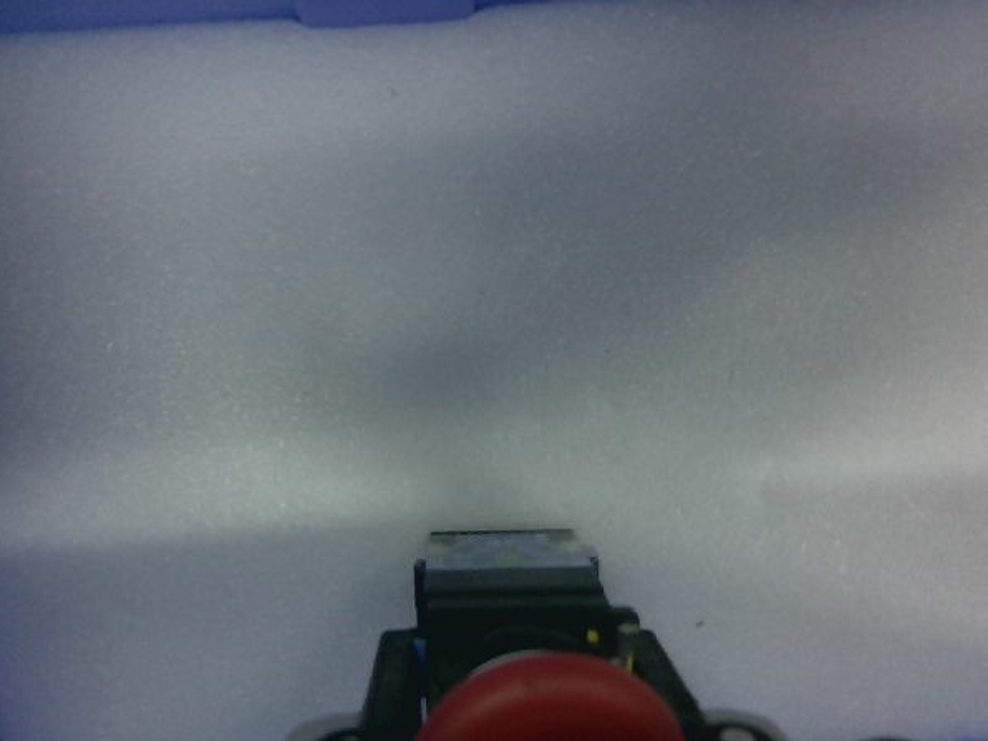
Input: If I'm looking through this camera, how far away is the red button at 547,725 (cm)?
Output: 11.2 cm
